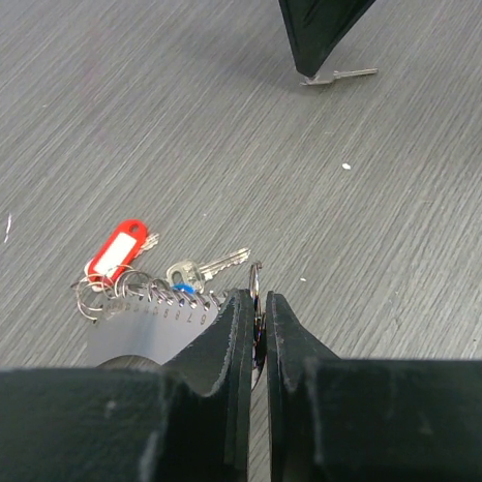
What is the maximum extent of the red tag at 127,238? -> about 4.6 cm
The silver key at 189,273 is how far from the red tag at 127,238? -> about 5.1 cm
